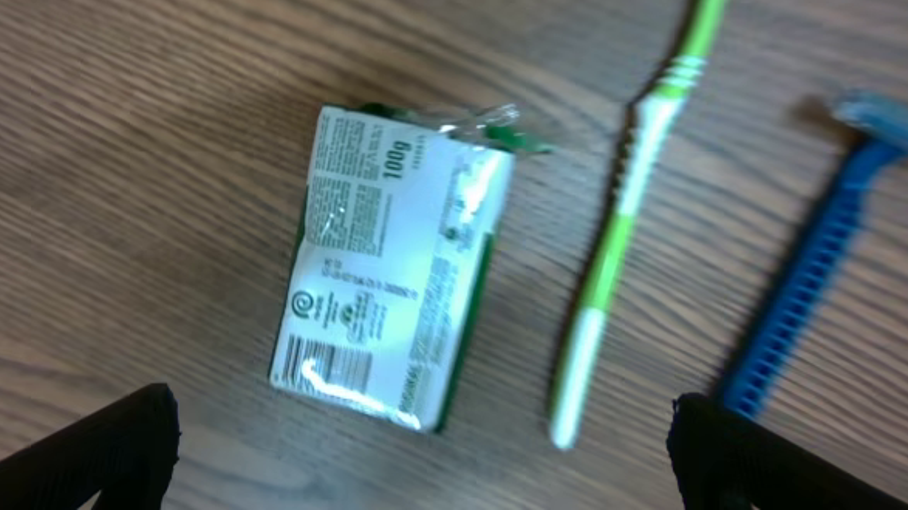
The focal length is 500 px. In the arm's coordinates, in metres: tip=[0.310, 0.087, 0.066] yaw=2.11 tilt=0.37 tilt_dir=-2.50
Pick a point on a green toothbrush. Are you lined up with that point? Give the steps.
Green toothbrush: pixel (659, 108)
Spot straight below the gripper: (432, 337)
Error right in the picture ≈ 0.070 m
Error up in the picture ≈ 0.068 m
Picture right, in the arm's axes = (cos(yaw), sin(yaw)) = (cos(2.11), sin(2.11)) = (-0.513, 0.858)
Picture up, in the arm's axes = (-sin(yaw), cos(yaw)) = (-0.858, -0.513)
Move = error right × picture right + error up × picture up = 0.070 × (-0.513, 0.858) + 0.068 × (-0.858, -0.513) = (-0.094, 0.025) m
Target = tip + move = (0.310, 0.087) + (-0.094, 0.025) = (0.216, 0.112) m
Length of the move = √((-0.094)² + 0.025²) = 0.097 m
Lined up (within 0.02 m)? 0.097 ≥ 0.02, so no
